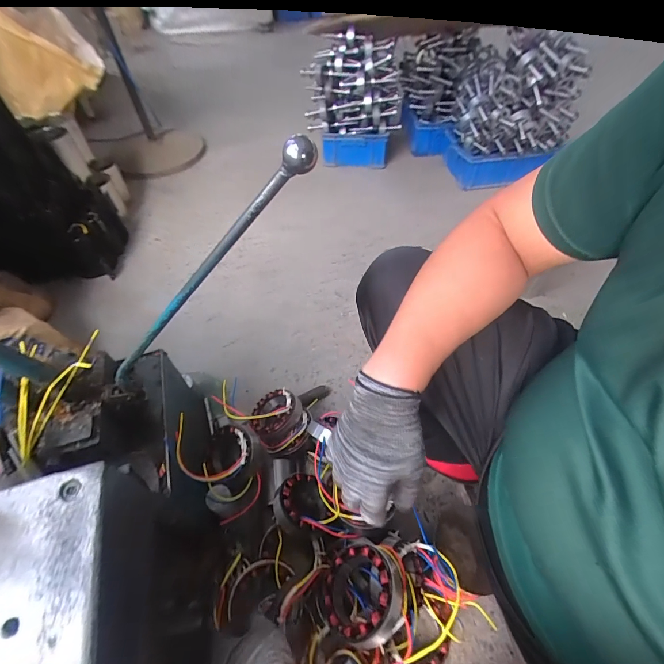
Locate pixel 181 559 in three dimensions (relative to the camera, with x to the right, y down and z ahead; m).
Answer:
(-0.246, 0.372, 0.568)

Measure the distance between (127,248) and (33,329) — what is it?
21.51 inches

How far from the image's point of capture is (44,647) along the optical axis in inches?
10.94

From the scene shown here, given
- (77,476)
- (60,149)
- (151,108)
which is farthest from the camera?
(151,108)

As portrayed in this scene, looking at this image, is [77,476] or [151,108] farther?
[151,108]

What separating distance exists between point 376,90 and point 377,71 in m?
0.067

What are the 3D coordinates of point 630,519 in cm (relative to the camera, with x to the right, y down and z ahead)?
(20.4, 12.8, 23.7)

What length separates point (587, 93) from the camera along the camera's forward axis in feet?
3.919

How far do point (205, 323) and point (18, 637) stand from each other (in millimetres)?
800

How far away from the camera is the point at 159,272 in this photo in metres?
1.192

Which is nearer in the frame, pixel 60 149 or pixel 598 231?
pixel 598 231

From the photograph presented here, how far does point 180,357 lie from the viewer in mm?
917

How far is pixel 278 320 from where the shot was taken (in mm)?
1052

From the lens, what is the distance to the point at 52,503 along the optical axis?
33.9 cm

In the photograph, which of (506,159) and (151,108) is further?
(151,108)

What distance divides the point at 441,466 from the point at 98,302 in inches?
43.34

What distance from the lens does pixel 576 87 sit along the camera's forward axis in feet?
3.895

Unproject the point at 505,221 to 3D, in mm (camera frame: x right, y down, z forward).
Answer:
(192, -123, 385)

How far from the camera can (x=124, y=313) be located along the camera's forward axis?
1099mm

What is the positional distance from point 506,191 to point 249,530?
74.6 centimetres

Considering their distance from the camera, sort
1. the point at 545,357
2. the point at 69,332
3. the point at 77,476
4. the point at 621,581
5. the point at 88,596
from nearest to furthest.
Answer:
the point at 621,581
the point at 88,596
the point at 77,476
the point at 545,357
the point at 69,332

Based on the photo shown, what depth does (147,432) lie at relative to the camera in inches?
22.22

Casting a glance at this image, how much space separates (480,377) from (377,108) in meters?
1.358
